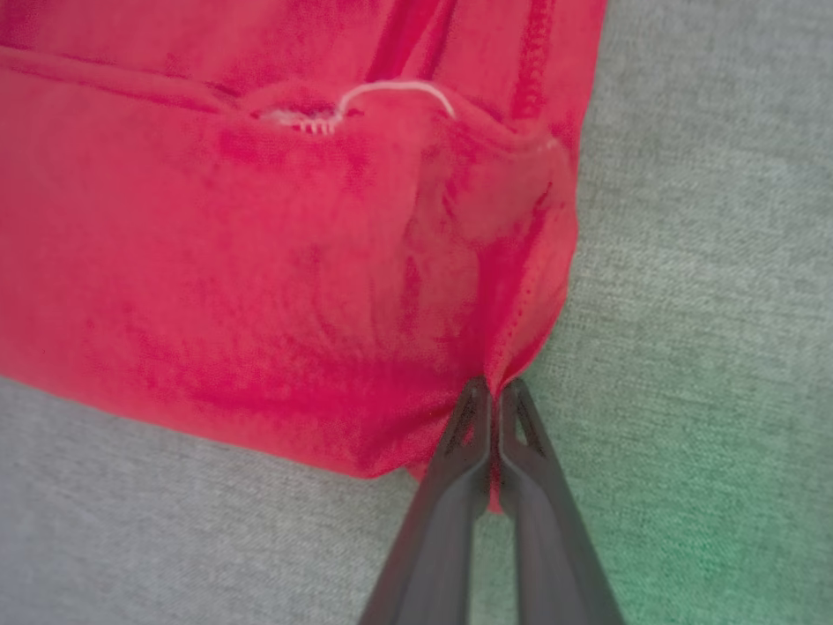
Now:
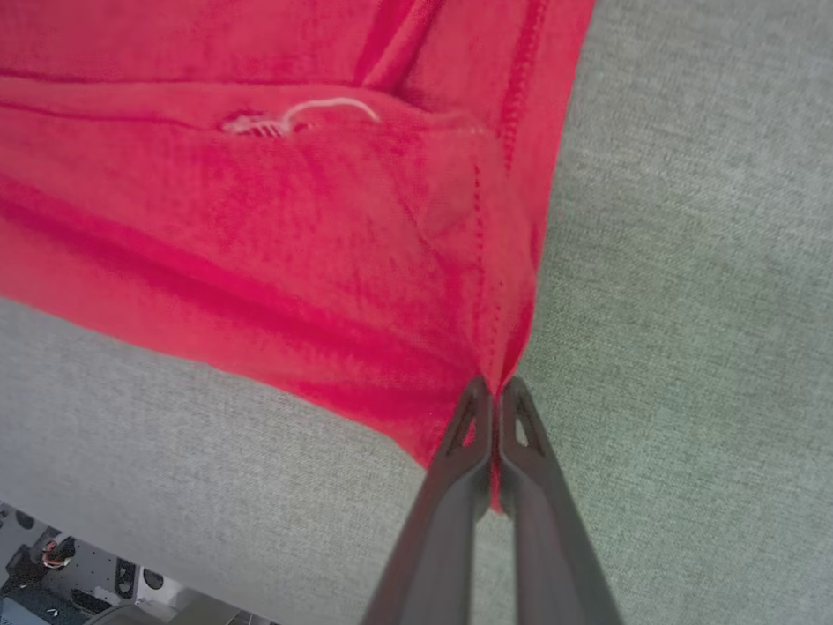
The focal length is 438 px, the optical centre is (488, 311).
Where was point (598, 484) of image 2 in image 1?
out of view
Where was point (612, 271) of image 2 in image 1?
[638, 563]
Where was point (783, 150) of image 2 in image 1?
[832, 405]
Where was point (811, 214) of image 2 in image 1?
out of view
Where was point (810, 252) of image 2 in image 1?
out of view
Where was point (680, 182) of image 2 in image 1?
[709, 453]
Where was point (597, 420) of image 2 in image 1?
out of view
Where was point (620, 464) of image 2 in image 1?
out of view
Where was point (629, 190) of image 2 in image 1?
[648, 465]
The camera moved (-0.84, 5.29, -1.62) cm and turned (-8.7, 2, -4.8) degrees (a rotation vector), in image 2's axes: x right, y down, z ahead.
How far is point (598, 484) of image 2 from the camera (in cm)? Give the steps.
Same point in image 1: out of view, so can't triangulate
Depth ≈ 13.0 cm
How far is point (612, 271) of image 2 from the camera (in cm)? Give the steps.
Same point in image 1: (638, 563)
Lens distortion: small
With the camera's turn undone = (638, 563) rotated by (8.7, -2, 4.8) degrees = (594, 489)
Shift in y = 489 − 271 = 218 px
Pixels from centre = 489 − 311 = 178 px
Depth = (focal length × move down − pixels from centre × move ahead) / shift = (438 × 5.29 − 178 × (-1.62)) / 218 = (2317.02 − (-288.36)) / 218 = 2605.38 / 218 = 12.0 cm
